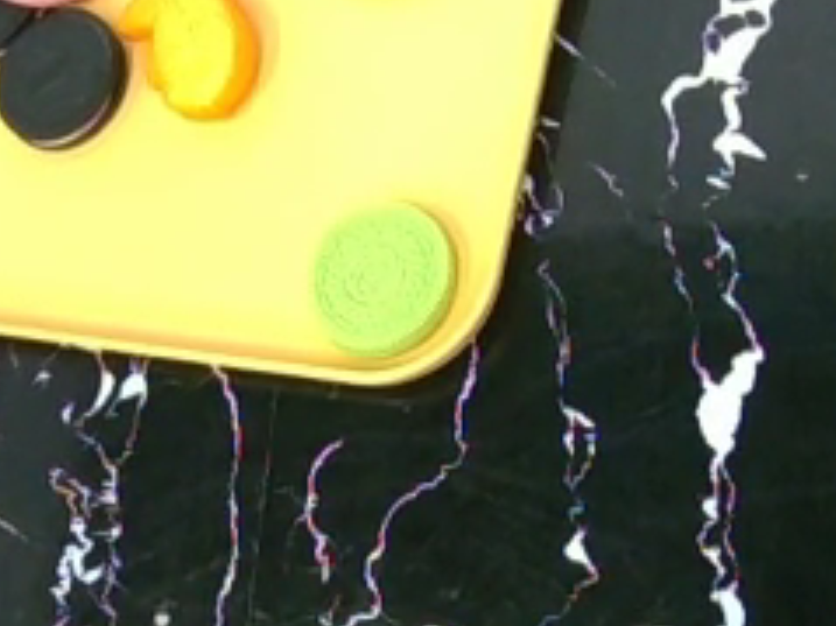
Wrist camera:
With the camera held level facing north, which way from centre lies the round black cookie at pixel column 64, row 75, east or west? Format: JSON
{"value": "west"}
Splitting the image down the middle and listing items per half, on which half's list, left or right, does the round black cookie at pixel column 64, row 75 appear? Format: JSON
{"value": "left"}
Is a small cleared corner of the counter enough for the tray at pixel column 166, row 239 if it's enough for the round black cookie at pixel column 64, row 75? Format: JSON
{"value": "no"}
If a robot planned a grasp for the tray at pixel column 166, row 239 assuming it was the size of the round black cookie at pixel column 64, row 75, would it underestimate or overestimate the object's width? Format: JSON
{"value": "underestimate"}
